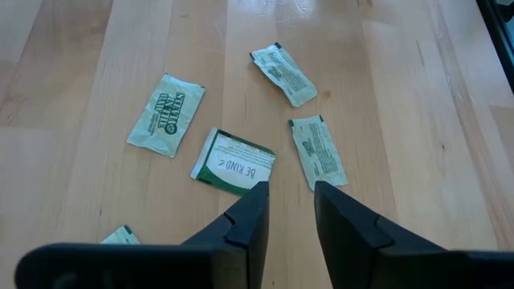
Would the left-right distance between the green packet at <234, 163> and the green-and-white packet at <320, 159> start shrinking if the green packet at <234, 163> rolled toward the right of the picture?

Yes.

Supposing the image were spun a quarter turn four times, would the green-and-white packet at <320, 159> lie to the right or left of the green packet at <234, 163>?

Right.

